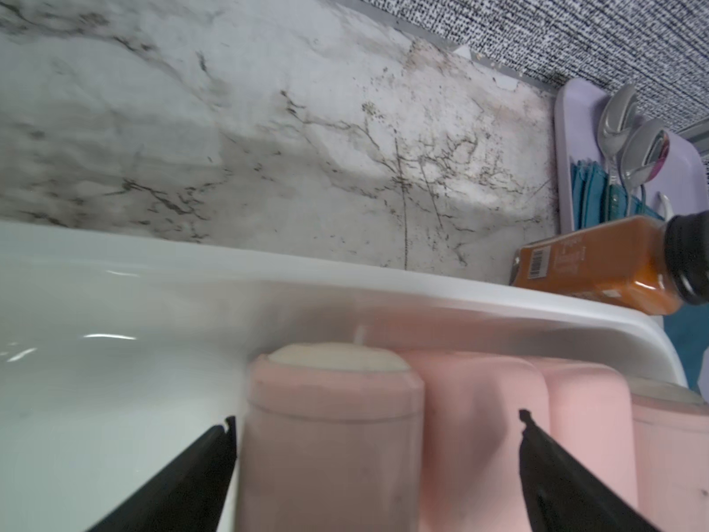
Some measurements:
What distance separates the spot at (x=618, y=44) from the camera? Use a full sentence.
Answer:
The distance between the lens and the spot at (x=618, y=44) is 25.1 cm.
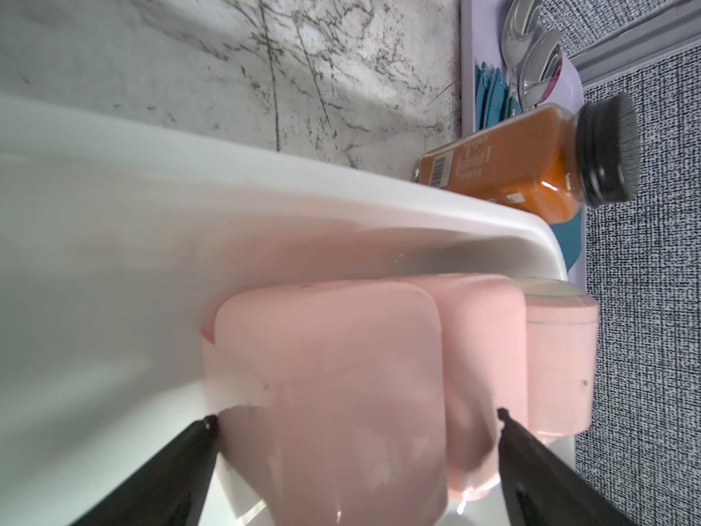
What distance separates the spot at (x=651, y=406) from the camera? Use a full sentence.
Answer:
The distance between the lens and the spot at (x=651, y=406) is 38.8 cm.
